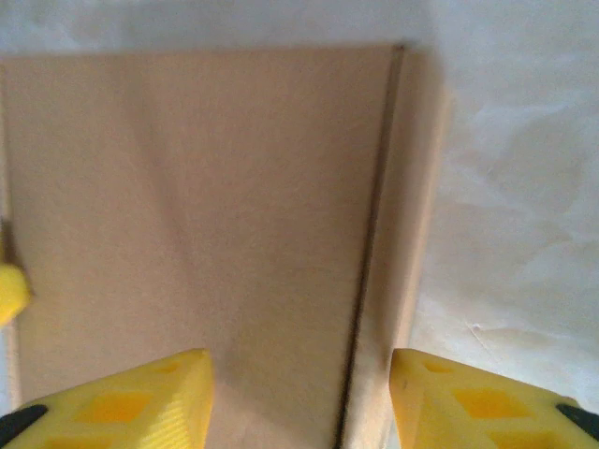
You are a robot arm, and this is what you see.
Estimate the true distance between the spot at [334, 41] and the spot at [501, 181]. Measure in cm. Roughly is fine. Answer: 7 centimeters
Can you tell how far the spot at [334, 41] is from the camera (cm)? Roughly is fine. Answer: 12 centimeters
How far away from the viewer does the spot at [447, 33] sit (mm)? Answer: 106 millimeters
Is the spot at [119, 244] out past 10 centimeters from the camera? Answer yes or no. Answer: yes
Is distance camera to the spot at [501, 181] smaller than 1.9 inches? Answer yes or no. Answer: no
